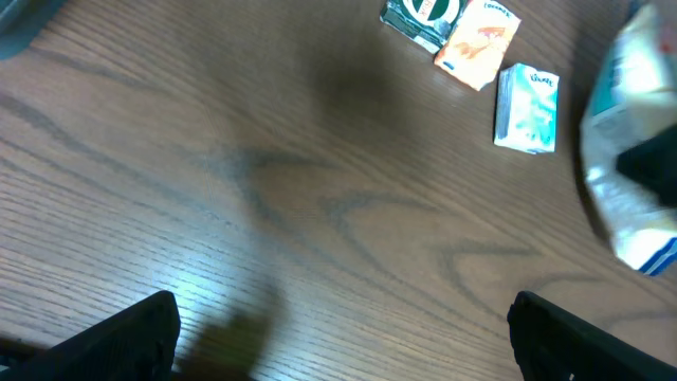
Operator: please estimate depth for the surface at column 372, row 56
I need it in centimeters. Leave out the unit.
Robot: 30.3
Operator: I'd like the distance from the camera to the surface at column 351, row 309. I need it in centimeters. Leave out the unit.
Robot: 28.4
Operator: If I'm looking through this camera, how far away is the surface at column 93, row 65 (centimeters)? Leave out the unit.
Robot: 24.7
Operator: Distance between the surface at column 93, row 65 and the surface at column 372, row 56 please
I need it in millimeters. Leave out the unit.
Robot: 217
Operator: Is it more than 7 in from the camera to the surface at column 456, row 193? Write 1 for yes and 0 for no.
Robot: 1
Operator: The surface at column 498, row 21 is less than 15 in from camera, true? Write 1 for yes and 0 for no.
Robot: 1
